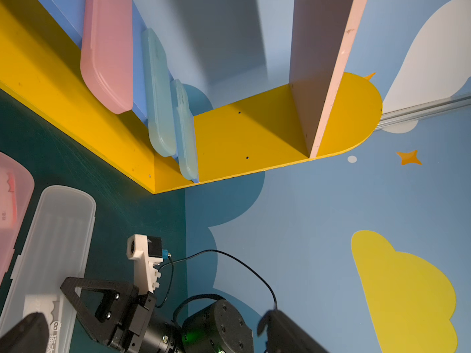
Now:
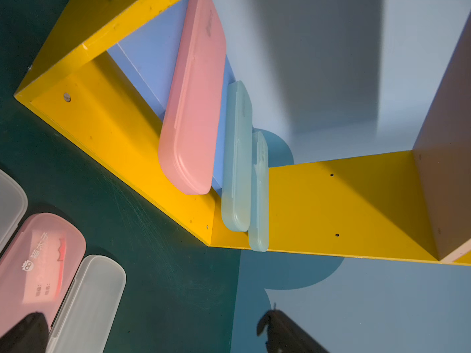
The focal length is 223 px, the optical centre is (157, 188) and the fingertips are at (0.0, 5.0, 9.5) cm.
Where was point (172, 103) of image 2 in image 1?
[86, 30]
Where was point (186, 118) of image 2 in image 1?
[100, 41]
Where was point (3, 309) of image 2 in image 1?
out of view
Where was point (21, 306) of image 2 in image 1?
out of view
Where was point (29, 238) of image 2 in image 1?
out of view
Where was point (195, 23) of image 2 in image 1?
out of view
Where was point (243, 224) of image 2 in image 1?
[170, 148]
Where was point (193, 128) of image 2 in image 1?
[107, 51]
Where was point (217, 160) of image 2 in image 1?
[138, 92]
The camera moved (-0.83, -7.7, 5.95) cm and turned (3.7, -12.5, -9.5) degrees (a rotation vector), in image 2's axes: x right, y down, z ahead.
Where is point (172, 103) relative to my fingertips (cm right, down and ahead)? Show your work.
Same point in image 1: (86, 30)
Lens distortion: small, but non-square pixels can throw off triangulation
Depth by eye ≈ 19.2 cm
Right of the camera ≈ 1.3 cm
Down from the camera ≈ -6.9 cm
From the fingertips = (right, down, depth) - fingertips = (1.3, -6.9, 19.2) - (0.0, 5.0, 9.5) = (1.3, -11.9, 9.7) cm
Would the fingertips close on that exact spot? no
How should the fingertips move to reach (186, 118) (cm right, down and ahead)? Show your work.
Same point in image 1: (100, 41)
Lens distortion: small, but non-square pixels can throw off triangulation
Depth by eye ≈ 18.8 cm
Right of the camera ≈ 2.5 cm
Down from the camera ≈ -5.5 cm
From the fingertips = (right, down, depth) - fingertips = (2.5, -5.5, 18.8) - (0.0, 5.0, 9.5) = (2.5, -10.5, 9.3) cm
Would the fingertips close on that exact spot? no
